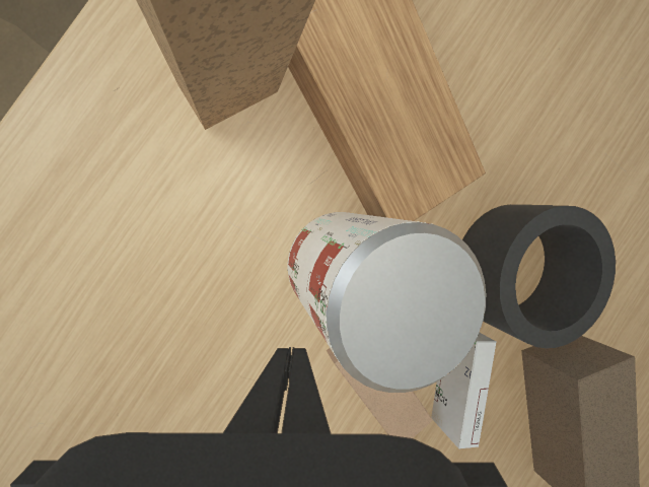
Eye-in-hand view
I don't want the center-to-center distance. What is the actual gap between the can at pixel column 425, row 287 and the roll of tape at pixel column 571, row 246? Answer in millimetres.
61 mm.

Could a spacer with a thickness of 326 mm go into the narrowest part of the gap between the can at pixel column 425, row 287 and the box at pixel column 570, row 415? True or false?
False.

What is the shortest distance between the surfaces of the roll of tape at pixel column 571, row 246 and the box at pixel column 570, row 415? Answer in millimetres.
28 mm.

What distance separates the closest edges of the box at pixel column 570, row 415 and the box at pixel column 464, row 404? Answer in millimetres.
64 mm.

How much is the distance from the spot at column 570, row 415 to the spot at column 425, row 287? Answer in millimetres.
226 mm.

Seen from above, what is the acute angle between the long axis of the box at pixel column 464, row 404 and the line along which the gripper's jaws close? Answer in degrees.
84°.

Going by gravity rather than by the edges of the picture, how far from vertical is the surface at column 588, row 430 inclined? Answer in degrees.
89°.

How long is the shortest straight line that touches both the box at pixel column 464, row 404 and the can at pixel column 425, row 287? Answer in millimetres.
69 mm.

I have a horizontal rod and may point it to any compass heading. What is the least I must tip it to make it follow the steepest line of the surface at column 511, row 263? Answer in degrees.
0°.

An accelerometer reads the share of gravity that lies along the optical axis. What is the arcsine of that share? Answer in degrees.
73°.

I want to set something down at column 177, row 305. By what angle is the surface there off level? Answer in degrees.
0°.

